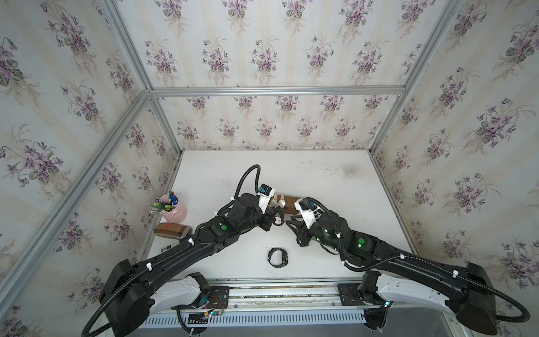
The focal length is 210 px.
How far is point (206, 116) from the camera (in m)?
1.080
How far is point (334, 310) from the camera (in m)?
0.721
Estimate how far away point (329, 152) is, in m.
1.243
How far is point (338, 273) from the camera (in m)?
0.808
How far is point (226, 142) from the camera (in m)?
1.208
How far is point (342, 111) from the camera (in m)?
1.076
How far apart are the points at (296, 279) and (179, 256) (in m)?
0.510
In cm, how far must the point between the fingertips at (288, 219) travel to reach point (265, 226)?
9.6
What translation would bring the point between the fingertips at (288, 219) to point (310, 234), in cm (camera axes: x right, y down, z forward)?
6.2, 2.3, -9.4
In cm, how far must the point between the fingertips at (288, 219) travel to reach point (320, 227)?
13.5
